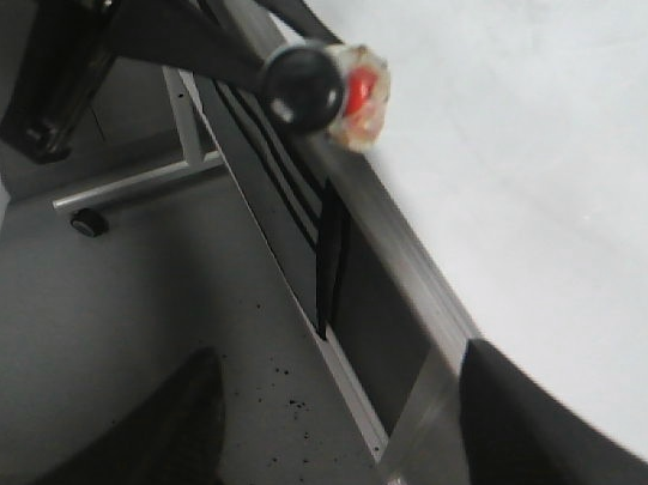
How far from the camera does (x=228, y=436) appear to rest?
1.04 metres

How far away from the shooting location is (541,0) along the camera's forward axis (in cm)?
22.8

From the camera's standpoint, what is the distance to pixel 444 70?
0.25 m

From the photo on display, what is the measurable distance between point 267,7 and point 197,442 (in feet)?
0.44

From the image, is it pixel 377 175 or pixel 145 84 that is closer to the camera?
pixel 377 175

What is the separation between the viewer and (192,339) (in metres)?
1.13

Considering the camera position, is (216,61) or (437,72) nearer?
(216,61)

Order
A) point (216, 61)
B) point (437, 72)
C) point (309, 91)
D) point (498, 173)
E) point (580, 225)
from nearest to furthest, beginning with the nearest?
point (309, 91) → point (216, 61) → point (580, 225) → point (498, 173) → point (437, 72)

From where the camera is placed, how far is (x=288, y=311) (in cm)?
115.8

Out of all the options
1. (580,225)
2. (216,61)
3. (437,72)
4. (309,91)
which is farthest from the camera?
(437,72)

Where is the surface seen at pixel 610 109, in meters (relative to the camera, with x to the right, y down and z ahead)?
(0.103, -0.048, 0.207)

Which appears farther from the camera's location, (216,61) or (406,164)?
(406,164)

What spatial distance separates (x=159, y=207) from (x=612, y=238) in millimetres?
1174

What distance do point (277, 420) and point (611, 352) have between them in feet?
3.00

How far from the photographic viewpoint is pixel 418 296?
0.807 ft

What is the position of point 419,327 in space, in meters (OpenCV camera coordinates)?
(0.041, 0.036, 0.251)

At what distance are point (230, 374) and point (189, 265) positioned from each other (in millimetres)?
251

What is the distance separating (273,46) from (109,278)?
0.98 meters

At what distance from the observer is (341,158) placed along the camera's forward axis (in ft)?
0.92

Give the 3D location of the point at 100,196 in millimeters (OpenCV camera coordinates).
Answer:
(-475, -97, 1271)

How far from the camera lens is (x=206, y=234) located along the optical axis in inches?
49.28

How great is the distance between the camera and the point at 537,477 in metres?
0.08

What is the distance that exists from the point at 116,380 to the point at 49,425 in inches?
4.91
